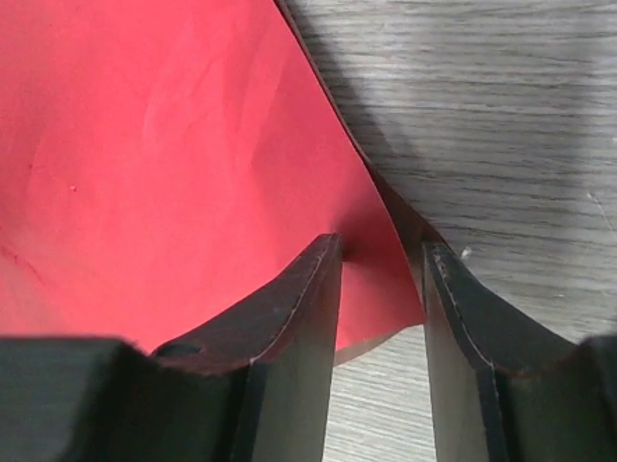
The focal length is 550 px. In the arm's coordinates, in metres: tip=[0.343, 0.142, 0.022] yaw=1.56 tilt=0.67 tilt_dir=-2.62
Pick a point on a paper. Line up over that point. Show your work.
Paper: pixel (149, 150)
Where the gripper would land: (386, 246)
Gap right in the picture ~ -0.082 m
Gap up in the picture ~ 0.020 m
Picture right, in the arm's axes = (cos(yaw), sin(yaw)) = (cos(1.56), sin(1.56)) = (0.011, 1.000)
Picture up, in the arm's axes = (-sin(yaw), cos(yaw)) = (-1.000, 0.011)
Move = gap right * picture right + gap up * picture up = -0.082 * (0.011, 1.000) + 0.020 * (-1.000, 0.011) = (-0.021, -0.082) m
New position = tip + move = (0.343, 0.142) + (-0.021, -0.082) = (0.322, 0.060) m
Length of the move = sqrt((-0.021)**2 + (-0.082)**2) = 0.085 m
Lined up already (within 0.02 m)? 0.085 >= 0.02, so no
